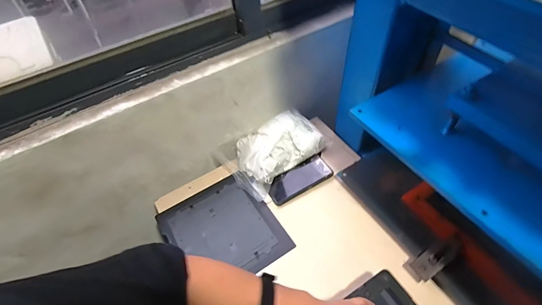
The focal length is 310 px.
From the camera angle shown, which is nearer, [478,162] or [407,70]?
[478,162]

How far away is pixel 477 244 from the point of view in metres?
0.554

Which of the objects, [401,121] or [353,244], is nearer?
[401,121]

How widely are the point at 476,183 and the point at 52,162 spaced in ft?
2.282

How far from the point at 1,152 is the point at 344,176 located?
2.130 feet

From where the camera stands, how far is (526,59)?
1.662 feet

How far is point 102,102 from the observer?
1.855 ft

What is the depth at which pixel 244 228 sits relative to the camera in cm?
66.2

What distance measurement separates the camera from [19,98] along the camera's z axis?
20.18 inches

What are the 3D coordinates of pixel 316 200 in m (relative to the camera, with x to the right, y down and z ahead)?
(0.103, 0.109, 0.695)

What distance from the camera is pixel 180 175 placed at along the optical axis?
2.477 feet

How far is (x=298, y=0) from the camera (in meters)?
0.685

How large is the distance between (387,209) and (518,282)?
0.240 meters

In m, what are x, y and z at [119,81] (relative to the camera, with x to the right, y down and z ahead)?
(-0.282, -0.132, 0.577)

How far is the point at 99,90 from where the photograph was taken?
1.855ft

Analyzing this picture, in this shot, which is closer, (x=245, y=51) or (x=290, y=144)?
(x=245, y=51)

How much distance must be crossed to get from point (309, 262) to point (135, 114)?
445mm

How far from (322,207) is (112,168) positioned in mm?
448

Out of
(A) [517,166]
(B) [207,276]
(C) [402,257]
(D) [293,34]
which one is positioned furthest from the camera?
(D) [293,34]

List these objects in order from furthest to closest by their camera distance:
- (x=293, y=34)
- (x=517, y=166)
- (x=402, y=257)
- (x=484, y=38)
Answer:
(x=293, y=34)
(x=402, y=257)
(x=484, y=38)
(x=517, y=166)

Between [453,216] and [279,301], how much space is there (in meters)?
0.380

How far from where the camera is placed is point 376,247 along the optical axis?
62.6 cm

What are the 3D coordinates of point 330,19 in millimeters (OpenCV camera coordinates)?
(143, -318, 740)
